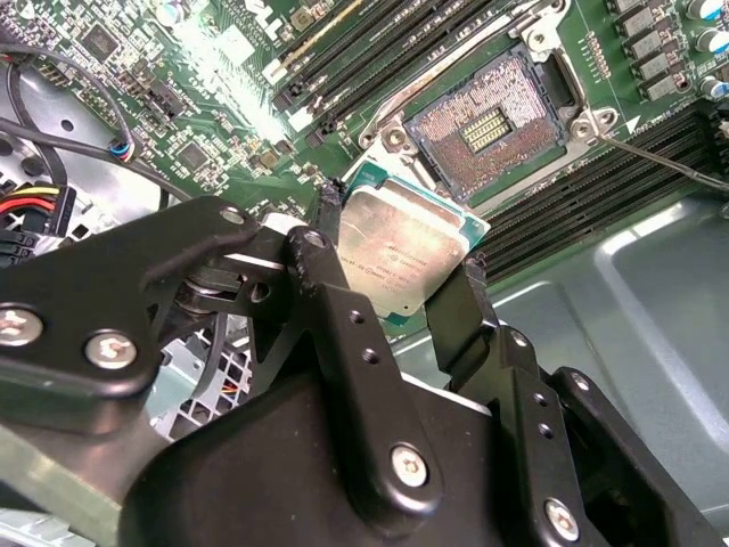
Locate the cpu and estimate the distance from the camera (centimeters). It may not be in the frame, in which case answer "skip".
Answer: x=398, y=256, 15 centimeters
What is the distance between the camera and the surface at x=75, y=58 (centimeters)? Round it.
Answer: roughly 19 centimeters
